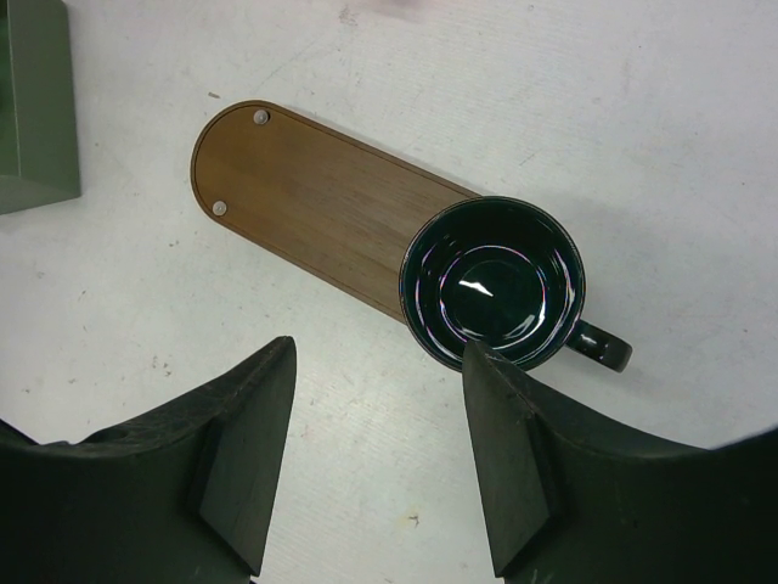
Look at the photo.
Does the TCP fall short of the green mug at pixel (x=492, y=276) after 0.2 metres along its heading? No.
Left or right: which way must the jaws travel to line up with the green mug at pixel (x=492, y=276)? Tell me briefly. From what I can see, right.
